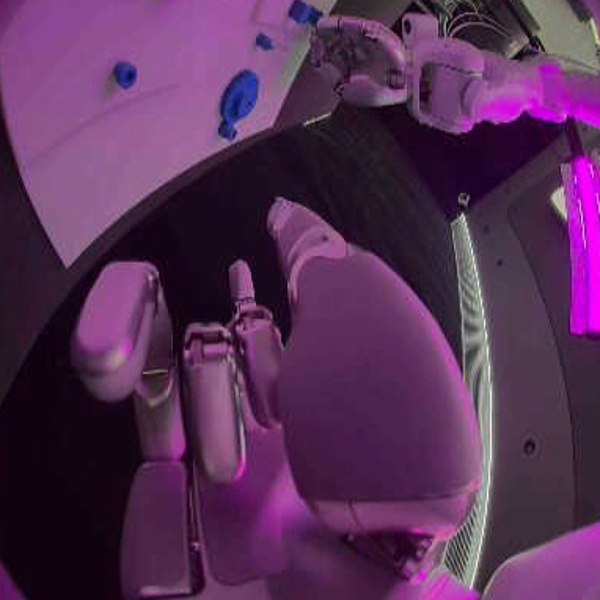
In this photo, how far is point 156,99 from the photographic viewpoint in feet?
0.417

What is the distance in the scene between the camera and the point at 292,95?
1.113 feet

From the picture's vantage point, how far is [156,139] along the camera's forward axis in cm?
15.9

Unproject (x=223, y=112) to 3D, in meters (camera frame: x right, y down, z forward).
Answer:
(-0.094, -0.185, 0.212)

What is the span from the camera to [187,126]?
0.187 metres

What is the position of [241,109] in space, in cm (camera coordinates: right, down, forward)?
(-7.4, -19.3, 22.0)

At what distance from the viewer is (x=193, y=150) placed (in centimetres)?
22.6

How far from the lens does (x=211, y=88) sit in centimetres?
17.5

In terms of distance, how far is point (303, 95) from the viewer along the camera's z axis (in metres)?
0.376

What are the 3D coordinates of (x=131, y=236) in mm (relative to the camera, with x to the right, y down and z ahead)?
(-220, -67, 220)

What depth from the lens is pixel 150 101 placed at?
0.402 feet

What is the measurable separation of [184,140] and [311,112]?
434 millimetres

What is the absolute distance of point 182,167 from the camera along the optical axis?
229mm
